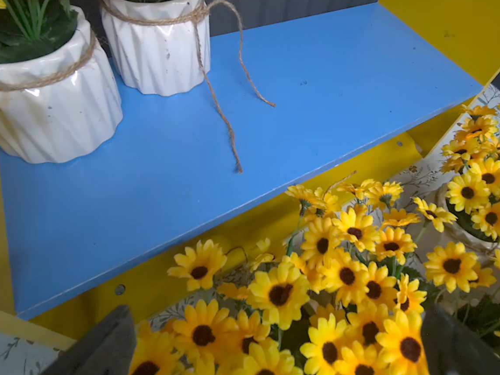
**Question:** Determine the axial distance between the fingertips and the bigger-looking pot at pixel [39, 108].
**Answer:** approximately 115 millimeters

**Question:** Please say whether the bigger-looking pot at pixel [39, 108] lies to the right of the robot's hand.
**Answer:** no

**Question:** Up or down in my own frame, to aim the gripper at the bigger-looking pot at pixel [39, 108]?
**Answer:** up

